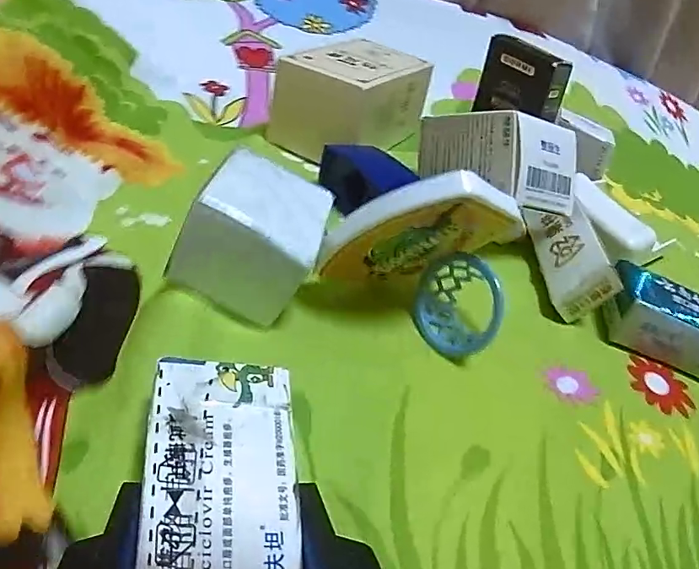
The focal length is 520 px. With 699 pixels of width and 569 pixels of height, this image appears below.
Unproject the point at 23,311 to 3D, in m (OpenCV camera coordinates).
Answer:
(-0.094, 0.006, 0.130)

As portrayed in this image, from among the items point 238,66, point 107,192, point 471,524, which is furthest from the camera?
point 238,66

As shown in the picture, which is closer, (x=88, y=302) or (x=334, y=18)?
(x=88, y=302)

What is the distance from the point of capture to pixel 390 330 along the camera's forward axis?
0.18 metres

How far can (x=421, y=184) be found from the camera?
0.470 feet

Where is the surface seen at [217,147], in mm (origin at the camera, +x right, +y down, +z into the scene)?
(-66, -73, 262)

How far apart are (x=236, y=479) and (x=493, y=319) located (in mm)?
103

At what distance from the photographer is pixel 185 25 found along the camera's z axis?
32.5cm

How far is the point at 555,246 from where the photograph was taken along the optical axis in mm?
219

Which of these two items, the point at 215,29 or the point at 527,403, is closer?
the point at 527,403

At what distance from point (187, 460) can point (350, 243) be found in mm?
82

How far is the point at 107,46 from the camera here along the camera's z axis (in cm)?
26.3

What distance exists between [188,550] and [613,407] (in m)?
0.16

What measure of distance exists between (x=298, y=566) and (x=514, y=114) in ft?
0.59

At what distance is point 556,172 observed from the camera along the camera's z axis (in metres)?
0.21

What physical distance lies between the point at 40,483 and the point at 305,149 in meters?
0.20

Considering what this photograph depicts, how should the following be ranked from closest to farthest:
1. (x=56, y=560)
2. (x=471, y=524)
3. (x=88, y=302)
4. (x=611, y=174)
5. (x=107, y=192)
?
1. (x=56, y=560)
2. (x=471, y=524)
3. (x=88, y=302)
4. (x=107, y=192)
5. (x=611, y=174)

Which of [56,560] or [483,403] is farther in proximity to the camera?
[483,403]

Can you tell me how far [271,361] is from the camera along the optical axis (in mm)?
160

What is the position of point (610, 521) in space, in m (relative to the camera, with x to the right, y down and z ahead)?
(0.089, 0.069, 0.140)

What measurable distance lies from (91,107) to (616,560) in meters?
0.29

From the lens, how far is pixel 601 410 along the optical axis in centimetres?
17.6

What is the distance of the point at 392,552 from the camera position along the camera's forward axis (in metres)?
0.12
